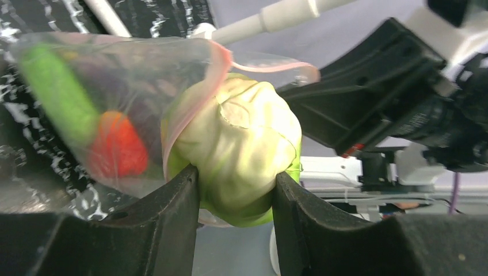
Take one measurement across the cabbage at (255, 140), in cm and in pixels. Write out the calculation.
Physical span: about 7.6 cm
Opposite edges: (201, 207), (286, 103)
Span in the image = sqrt((286 - 201)^2 + (207 - 103)^2) = 134 px
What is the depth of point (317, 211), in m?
0.079
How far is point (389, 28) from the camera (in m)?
0.180
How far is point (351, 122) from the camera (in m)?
0.203
